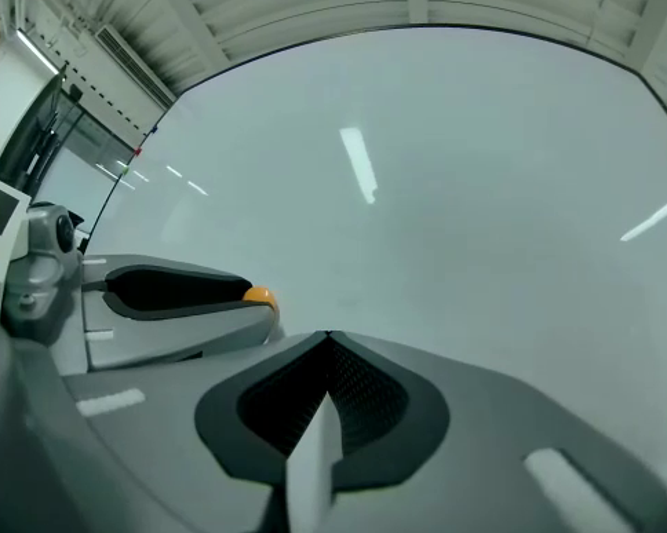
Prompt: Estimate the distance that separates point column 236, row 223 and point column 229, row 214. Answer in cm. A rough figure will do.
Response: 2cm

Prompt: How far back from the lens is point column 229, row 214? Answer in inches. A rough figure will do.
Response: 7in

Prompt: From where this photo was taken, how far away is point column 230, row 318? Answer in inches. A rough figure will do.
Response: 4in

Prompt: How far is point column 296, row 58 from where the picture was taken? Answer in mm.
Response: 253mm

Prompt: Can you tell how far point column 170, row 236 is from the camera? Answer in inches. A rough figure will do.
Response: 9in

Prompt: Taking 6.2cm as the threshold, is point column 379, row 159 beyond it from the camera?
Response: Yes

